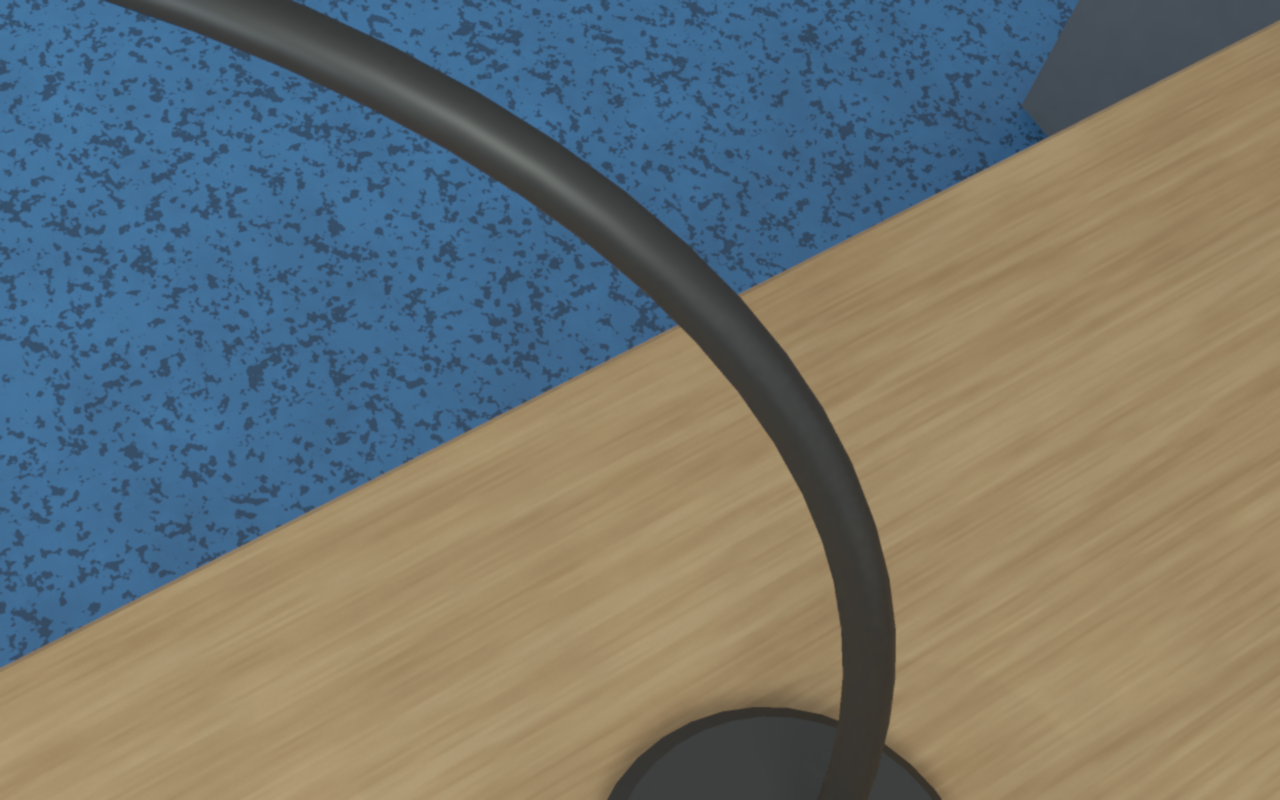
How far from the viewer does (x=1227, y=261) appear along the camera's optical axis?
76.7 cm

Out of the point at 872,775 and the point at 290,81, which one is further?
the point at 290,81

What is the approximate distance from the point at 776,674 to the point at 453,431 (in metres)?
0.789

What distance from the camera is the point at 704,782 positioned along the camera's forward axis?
2.019ft

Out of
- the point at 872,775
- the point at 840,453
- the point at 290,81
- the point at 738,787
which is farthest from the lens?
the point at 290,81

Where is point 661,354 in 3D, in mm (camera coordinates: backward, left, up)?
(-704, -7, 14)

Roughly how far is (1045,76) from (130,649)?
112.2 centimetres

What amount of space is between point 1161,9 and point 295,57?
1.186 m

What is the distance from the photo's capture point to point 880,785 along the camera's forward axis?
0.625 metres

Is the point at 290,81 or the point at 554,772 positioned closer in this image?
the point at 554,772

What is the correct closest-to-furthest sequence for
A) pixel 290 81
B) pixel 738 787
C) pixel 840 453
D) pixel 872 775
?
pixel 840 453 → pixel 872 775 → pixel 738 787 → pixel 290 81

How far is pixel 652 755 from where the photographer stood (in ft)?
2.031

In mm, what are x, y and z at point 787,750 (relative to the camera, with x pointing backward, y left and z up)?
(-625, -41, -97)

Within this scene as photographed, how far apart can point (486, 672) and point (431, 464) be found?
68mm

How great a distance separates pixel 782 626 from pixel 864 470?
62mm

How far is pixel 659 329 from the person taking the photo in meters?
1.496

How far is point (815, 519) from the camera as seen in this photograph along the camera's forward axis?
444mm

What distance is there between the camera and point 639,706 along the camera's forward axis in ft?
2.109

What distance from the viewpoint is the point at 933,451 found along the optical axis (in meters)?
0.705

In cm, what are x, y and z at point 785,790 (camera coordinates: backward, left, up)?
(-61.9, -4.0, -10.7)

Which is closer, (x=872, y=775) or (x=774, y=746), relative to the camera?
(x=872, y=775)

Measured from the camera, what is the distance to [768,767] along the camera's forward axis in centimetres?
62.1

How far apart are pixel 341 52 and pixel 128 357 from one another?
105.6 centimetres
